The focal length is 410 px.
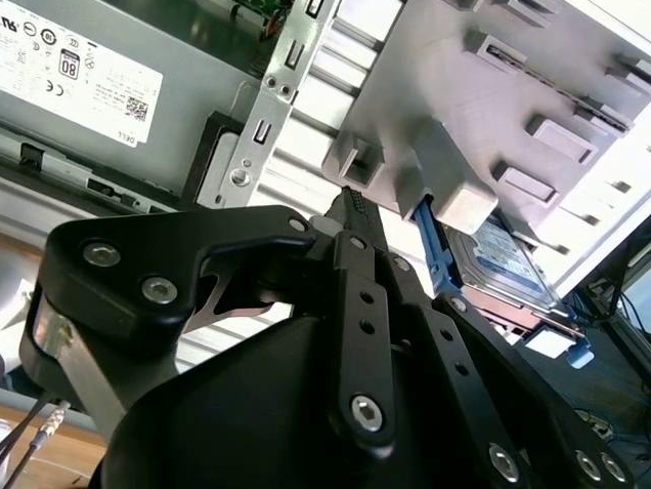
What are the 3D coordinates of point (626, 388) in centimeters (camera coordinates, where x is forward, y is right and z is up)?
(169.6, 126.9, -60.3)

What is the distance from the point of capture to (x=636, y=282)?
49.60 inches

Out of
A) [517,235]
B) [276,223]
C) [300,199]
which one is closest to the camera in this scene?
[276,223]

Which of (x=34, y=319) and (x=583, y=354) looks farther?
(x=583, y=354)

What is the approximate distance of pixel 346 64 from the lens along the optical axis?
329mm

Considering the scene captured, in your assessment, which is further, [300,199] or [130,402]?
[300,199]

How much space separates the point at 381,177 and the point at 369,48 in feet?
0.36

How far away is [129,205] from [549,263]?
1.323 feet

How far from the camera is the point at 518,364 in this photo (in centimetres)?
10.4

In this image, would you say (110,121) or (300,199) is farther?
(300,199)

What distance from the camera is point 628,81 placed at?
11.91 inches

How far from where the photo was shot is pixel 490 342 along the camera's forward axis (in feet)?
0.36

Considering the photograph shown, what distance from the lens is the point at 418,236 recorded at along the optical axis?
41.5 cm

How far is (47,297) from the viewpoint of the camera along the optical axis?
7.8 cm

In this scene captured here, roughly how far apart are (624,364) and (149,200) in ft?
6.50

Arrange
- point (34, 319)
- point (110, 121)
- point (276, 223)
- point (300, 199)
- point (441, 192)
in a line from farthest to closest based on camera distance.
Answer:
point (300, 199), point (441, 192), point (110, 121), point (276, 223), point (34, 319)

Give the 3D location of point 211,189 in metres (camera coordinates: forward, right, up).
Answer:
(0.208, -0.059, 0.028)

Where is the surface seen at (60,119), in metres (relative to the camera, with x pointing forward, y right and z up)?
(0.203, -0.134, 0.063)

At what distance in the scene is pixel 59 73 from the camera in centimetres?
19.1

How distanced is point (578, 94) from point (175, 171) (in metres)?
0.32

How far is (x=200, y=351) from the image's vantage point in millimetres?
498

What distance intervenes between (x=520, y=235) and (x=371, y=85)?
7.24 inches

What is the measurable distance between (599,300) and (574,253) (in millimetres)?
908
